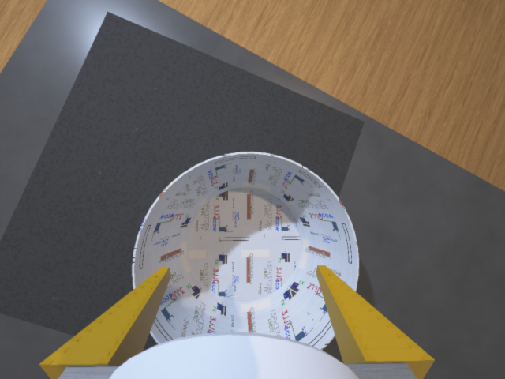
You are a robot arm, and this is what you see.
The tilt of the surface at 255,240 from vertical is 90°.
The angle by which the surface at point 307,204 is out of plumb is 20°.
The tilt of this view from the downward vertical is 6°.
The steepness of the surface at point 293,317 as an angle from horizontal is 71°.
